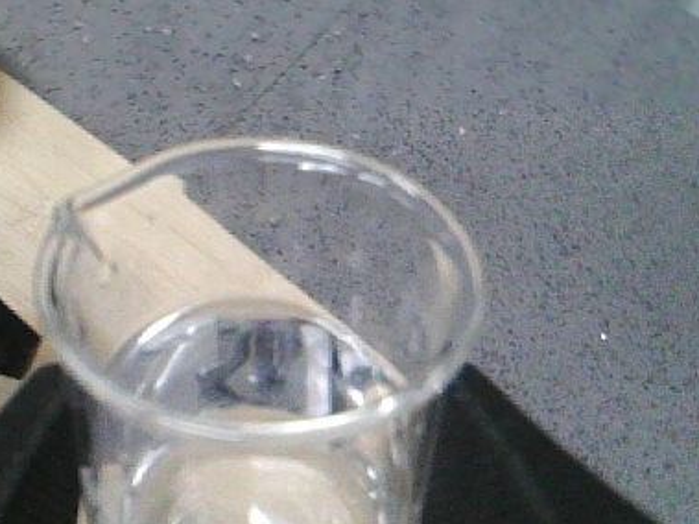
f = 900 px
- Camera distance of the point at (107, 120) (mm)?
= 403
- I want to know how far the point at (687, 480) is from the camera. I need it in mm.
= 395
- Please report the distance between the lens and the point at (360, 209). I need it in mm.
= 289
